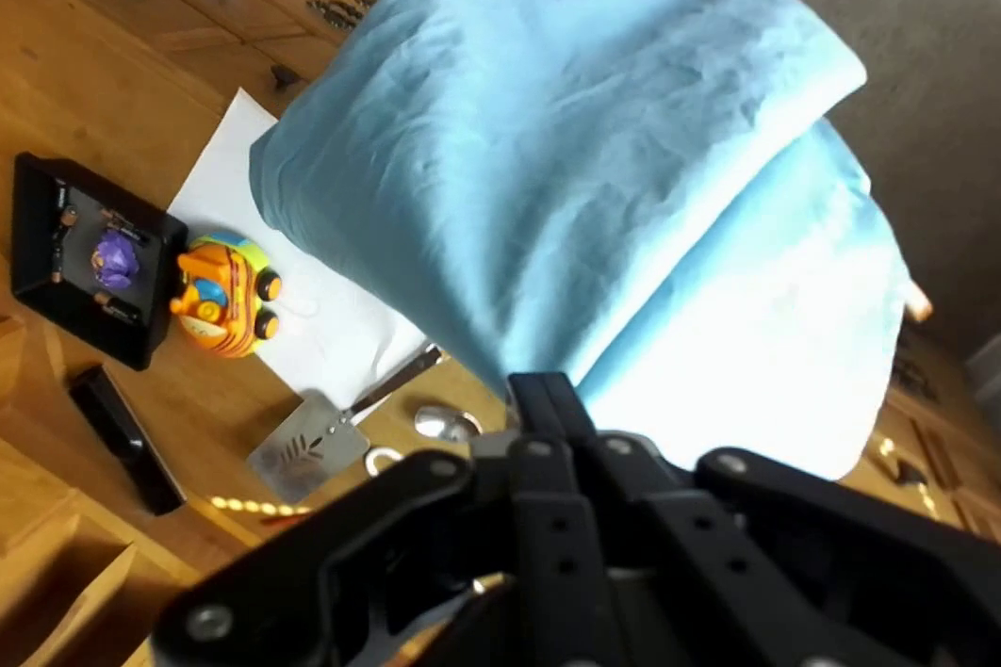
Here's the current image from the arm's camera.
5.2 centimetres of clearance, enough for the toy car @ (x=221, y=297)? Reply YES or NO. NO.
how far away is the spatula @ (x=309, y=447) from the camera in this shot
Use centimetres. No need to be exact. Approximately 71 centimetres.
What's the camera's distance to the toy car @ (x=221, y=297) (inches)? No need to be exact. Around 25 inches.
